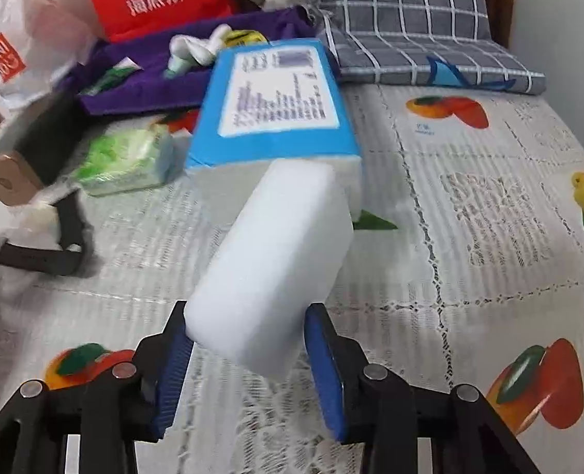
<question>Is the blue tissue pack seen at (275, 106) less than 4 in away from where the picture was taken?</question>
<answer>No</answer>
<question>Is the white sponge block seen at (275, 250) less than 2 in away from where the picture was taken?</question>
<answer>No</answer>
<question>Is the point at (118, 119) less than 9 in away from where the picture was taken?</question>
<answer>No</answer>
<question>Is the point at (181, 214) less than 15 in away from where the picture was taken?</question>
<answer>Yes</answer>
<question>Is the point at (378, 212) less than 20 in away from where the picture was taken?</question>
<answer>Yes</answer>
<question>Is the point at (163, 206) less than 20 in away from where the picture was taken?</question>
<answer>Yes</answer>
